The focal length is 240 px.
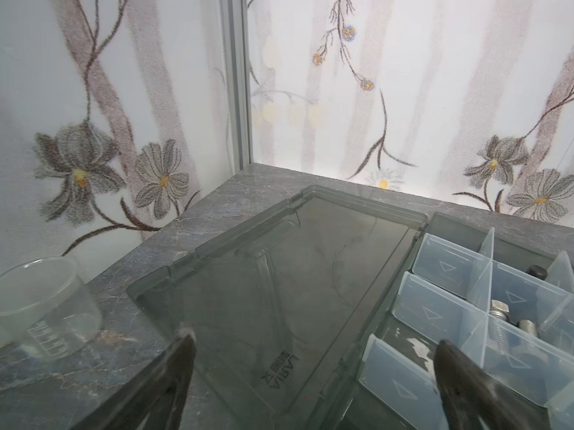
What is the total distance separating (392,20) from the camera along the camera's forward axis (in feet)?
1.221

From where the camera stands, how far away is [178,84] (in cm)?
38.0

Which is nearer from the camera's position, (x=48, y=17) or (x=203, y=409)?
(x=203, y=409)

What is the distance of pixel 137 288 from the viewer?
0.820ft

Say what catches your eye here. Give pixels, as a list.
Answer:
- divider (483, 271)

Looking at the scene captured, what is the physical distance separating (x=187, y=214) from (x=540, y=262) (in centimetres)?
44.9

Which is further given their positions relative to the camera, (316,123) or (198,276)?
(316,123)

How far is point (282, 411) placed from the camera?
0.168 meters

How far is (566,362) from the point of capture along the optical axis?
0.140m

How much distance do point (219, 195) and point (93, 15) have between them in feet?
0.778

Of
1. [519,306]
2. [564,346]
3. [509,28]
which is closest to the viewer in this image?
[564,346]

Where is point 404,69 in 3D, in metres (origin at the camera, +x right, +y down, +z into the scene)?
(0.206, -0.238, 0.395)

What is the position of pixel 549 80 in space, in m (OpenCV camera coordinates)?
(0.413, -0.199, 0.331)

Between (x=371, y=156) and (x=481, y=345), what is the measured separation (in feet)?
1.265

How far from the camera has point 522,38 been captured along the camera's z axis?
12.75 inches

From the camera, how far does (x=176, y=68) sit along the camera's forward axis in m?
0.371

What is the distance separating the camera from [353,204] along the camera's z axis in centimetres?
38.4

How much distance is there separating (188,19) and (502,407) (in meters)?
0.488
